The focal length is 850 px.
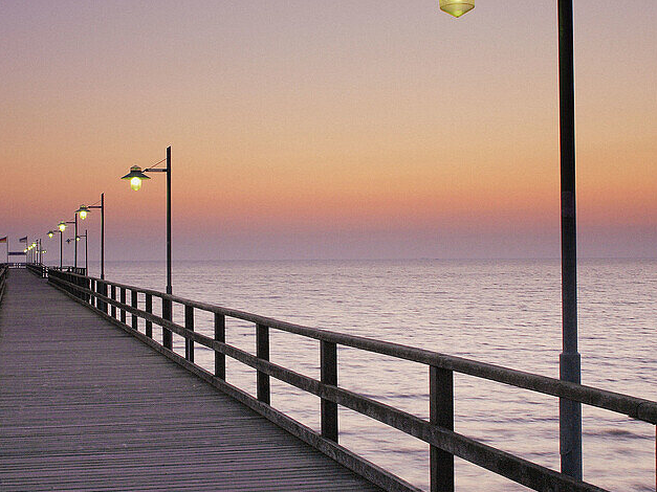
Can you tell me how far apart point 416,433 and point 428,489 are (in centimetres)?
890

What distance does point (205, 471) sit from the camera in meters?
6.23

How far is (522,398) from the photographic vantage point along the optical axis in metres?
22.4

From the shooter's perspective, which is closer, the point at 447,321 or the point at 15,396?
the point at 15,396

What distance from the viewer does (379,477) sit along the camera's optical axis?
5805 mm

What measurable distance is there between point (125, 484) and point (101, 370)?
6198mm

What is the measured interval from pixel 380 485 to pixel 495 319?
1795 inches

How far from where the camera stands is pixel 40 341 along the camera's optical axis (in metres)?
15.7

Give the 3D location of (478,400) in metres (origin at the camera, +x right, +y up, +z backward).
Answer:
(3.70, -3.85, -21.74)

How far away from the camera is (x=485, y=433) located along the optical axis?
17.9 meters

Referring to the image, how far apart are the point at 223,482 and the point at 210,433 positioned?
167 centimetres

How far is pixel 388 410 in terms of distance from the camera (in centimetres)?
559

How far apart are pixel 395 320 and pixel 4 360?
36964mm

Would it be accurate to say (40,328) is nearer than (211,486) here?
No

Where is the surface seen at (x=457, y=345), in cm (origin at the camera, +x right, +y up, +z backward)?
(524, -409, -3560)

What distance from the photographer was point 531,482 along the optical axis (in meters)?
4.07

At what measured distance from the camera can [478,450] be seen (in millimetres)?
4516

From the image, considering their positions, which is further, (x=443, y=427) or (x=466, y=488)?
(x=466, y=488)

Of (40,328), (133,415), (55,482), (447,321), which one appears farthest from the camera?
(447,321)

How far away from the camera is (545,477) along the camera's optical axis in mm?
3972

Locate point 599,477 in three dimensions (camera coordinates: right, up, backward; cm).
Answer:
(442, -379, -1452)

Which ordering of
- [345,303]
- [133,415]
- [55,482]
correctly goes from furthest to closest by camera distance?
[345,303] > [133,415] > [55,482]

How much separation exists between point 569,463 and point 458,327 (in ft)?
134
